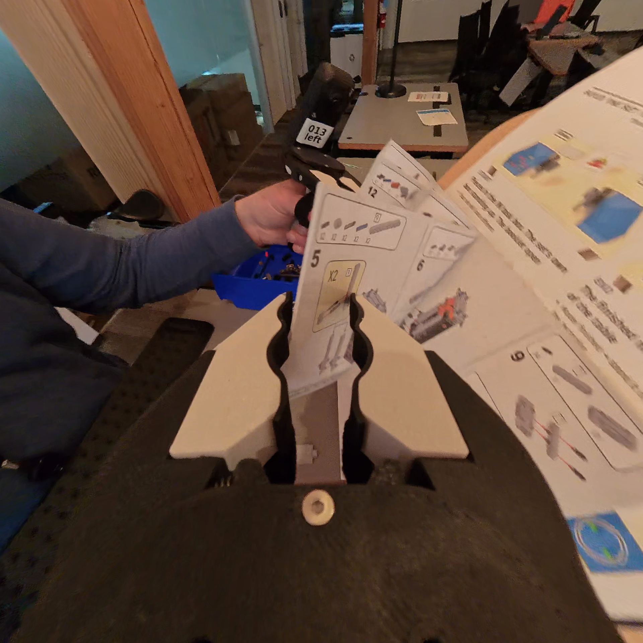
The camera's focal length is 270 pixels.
> What is the depth value of pixel (639, 495)? Give it in inches.
5 inches.
> Work out how far pixel (377, 419) is from the camera's viewpoint. Give it in inches.
3 inches.
> Tell me the distance between pixel (339, 5) and pixel (193, 213). Give it in inches.
249 inches.
> Please verify whether the lens is less than 3.4 inches from pixel (69, 607). Return a boolean.
True
> From this vantage point, how far off is pixel (388, 312)? Give it in inches.
8 inches.
> How far does the camera sit from pixel (193, 213)? Give it in inches.
28 inches.
> distance from camera to pixel (96, 421)? Give it in inches.
16 inches.
